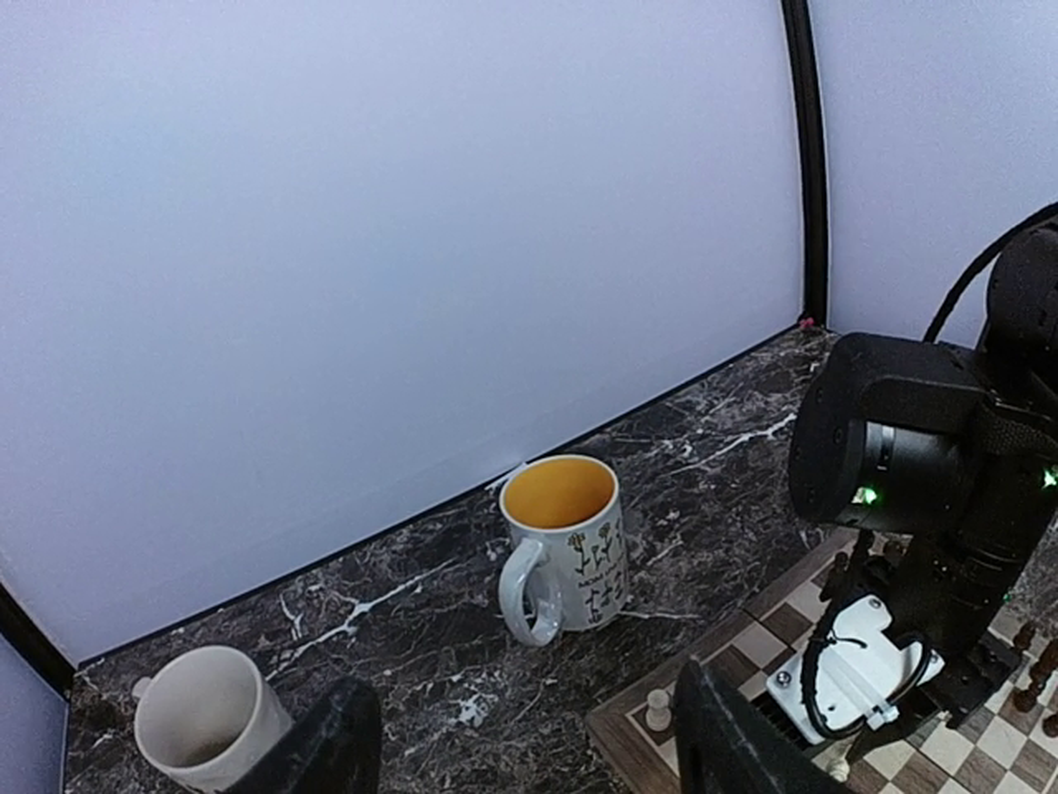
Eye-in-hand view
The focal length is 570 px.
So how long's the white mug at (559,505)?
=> It measures roughly 0.138 m.
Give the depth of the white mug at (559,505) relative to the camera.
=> Depth: 0.445 m.
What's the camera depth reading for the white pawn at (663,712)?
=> Maybe 0.081 m.
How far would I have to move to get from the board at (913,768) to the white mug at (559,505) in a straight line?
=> Looks like 0.326 m.
